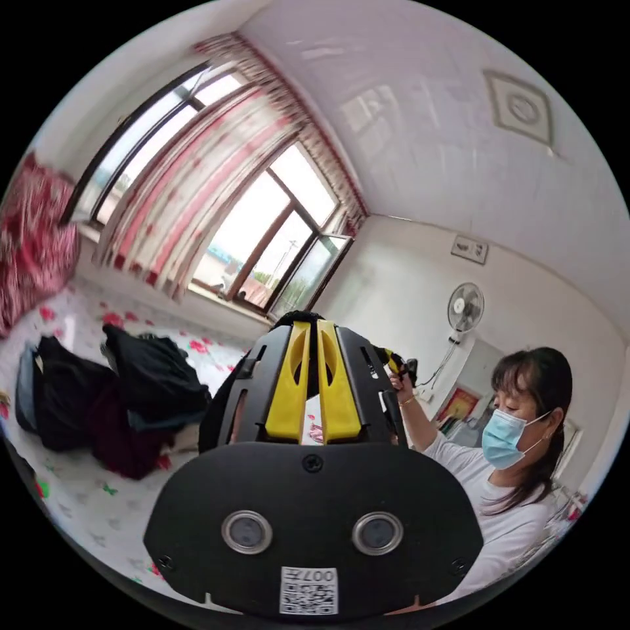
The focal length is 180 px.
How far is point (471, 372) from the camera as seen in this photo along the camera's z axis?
1.84 m

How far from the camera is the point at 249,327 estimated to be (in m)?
2.87

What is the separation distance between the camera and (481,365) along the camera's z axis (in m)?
1.80

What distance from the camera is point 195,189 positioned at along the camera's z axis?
4.931 feet

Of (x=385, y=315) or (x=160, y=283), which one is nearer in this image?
(x=160, y=283)

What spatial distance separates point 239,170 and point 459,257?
3426 mm

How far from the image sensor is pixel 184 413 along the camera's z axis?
718 millimetres

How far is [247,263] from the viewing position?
2.66 m

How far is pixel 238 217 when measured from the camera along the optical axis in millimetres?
2215

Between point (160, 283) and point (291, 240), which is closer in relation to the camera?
point (160, 283)

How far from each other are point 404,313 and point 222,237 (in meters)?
2.84

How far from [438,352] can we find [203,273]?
3409 millimetres

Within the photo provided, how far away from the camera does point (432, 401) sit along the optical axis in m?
2.00

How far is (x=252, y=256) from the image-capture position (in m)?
2.67

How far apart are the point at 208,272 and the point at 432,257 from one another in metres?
3.47

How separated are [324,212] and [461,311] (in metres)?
2.87

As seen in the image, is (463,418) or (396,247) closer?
(463,418)

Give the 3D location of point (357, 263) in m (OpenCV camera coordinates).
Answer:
(0.712, -1.024, 3.251)

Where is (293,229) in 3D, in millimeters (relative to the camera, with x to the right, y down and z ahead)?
(-456, -1566, 2977)

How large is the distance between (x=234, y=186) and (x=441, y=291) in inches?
126.01

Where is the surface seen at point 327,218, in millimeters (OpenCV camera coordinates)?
(168, -1954, 3283)
